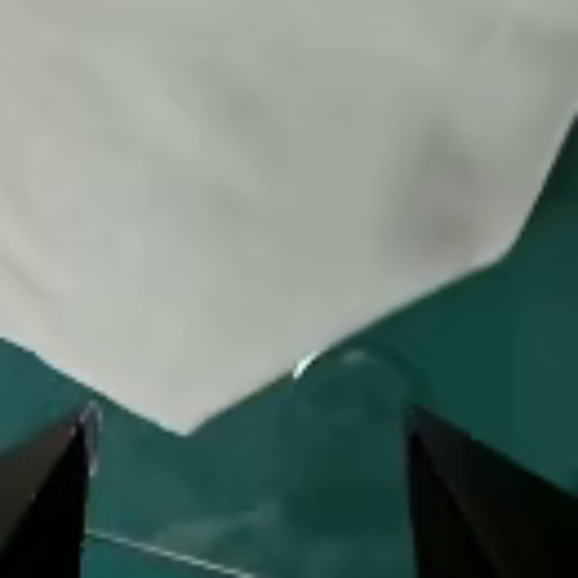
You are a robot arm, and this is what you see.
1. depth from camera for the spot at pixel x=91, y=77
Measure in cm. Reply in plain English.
Relative to the camera, the spot at pixel x=91, y=77 sits at a depth of 22.0 cm.
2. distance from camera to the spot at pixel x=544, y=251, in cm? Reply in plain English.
The depth of the spot at pixel x=544, y=251 is 21.4 cm.
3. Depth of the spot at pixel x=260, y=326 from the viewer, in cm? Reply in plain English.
The spot at pixel x=260, y=326 lies at roughly 25.0 cm from the camera.
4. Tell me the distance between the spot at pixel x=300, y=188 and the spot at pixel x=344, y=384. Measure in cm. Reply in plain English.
The distance from the spot at pixel x=300, y=188 to the spot at pixel x=344, y=384 is 5.7 cm.
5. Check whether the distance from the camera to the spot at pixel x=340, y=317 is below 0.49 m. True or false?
true
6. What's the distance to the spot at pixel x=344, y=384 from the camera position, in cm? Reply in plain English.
The spot at pixel x=344, y=384 is at a depth of 25.4 cm.
